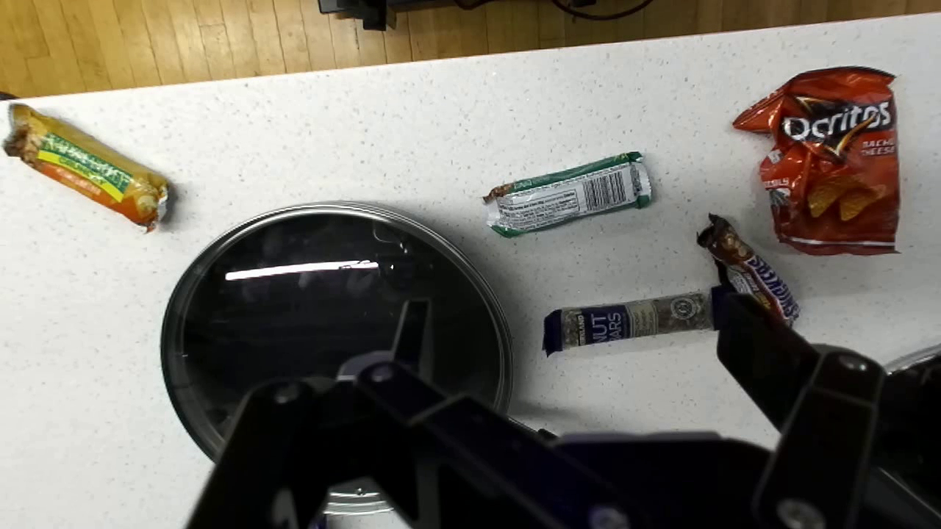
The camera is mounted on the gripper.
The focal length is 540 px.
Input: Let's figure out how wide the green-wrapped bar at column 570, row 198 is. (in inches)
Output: 1.6 inches.
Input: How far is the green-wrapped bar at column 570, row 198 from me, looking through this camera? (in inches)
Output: 16.7 inches.
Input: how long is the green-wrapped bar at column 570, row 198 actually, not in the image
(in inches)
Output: 5.2 inches.
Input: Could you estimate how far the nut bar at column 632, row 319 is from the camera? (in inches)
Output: 18.2 inches.
